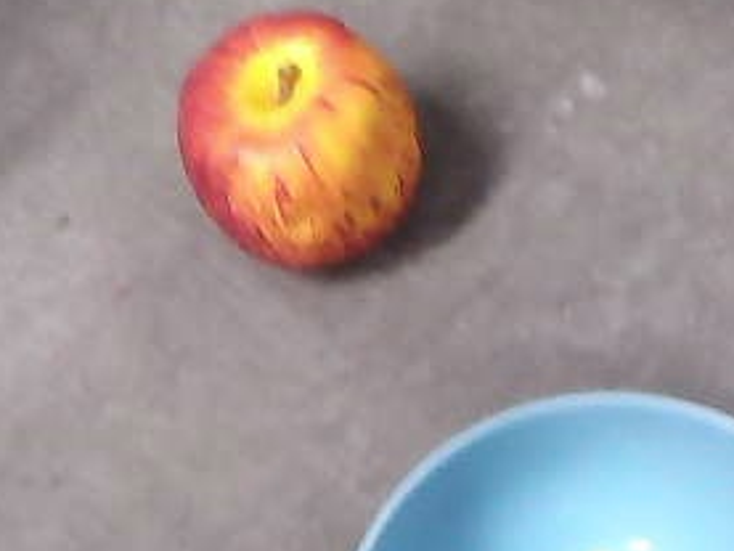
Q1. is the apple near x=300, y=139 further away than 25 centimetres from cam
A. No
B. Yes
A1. B

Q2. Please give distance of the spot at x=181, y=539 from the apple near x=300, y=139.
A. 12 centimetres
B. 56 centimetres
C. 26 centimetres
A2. A

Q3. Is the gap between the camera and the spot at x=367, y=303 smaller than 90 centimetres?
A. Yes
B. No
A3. A

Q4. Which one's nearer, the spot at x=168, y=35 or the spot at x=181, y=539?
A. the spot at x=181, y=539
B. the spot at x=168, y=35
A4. A

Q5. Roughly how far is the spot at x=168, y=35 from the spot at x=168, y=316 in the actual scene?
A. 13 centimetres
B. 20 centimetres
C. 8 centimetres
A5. A

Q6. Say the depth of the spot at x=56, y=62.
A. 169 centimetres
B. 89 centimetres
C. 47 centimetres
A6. C

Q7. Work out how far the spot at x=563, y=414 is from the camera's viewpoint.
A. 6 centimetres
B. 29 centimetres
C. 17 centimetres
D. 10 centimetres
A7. B

